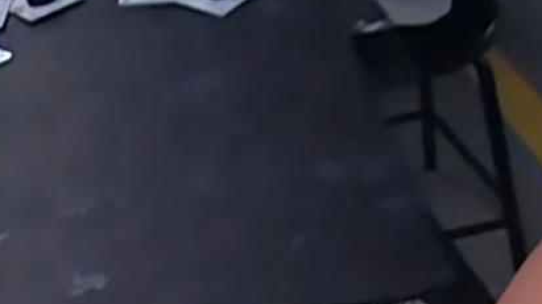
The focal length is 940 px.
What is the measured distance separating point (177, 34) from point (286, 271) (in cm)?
24.2

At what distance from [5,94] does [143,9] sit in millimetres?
117

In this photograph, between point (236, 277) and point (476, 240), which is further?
point (476, 240)

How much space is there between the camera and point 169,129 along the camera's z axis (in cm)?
50.1

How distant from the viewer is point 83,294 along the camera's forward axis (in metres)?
0.398

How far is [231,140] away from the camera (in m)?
0.497

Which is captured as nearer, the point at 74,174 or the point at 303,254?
the point at 303,254

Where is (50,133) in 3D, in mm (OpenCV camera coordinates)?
(-120, -10, 506)

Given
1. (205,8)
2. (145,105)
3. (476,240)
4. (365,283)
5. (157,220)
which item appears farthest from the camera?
(476,240)

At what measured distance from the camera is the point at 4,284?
1.336 feet

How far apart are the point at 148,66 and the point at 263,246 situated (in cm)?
18.4

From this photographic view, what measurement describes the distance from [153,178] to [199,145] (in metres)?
0.041

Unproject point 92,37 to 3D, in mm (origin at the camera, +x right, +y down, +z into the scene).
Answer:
(-111, -72, 586)

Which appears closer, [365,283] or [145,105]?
[365,283]

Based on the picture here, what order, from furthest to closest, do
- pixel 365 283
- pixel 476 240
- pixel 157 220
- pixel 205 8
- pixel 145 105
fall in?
1. pixel 476 240
2. pixel 205 8
3. pixel 145 105
4. pixel 157 220
5. pixel 365 283

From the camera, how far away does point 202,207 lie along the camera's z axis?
1.456ft

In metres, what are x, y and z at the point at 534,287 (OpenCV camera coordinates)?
(0.091, 0.047, 0.333)

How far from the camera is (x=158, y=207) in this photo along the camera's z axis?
0.442m

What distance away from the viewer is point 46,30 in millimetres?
610

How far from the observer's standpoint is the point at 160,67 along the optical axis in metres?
0.562

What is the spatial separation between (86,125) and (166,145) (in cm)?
4.8

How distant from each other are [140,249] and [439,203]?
1044 mm

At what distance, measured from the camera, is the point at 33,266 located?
0.417 m
